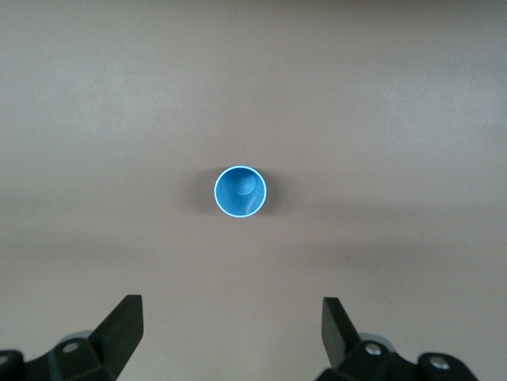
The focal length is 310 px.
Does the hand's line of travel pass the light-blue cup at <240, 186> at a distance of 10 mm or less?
No.
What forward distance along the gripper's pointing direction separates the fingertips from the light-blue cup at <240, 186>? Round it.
Approximately 40 cm.
